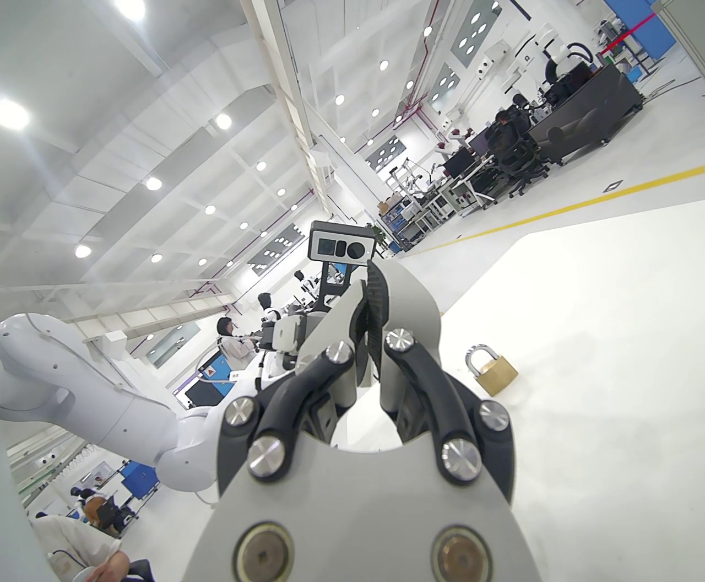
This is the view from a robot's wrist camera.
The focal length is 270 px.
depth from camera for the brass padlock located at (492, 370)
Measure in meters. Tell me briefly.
About 0.31 m.
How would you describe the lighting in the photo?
The space is brightly lit by numerous round ceiling lights.
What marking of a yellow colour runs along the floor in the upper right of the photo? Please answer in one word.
Line
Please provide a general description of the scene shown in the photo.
The photo shows a large, bright indoor workspace viewed at a tilt from behind a two-fingered robotic gripper. A padlock rests on a white surface to the right of the gripper, and a white robotic arm is visible on the left. Desks, chairs, equipment and several people appear in the background.
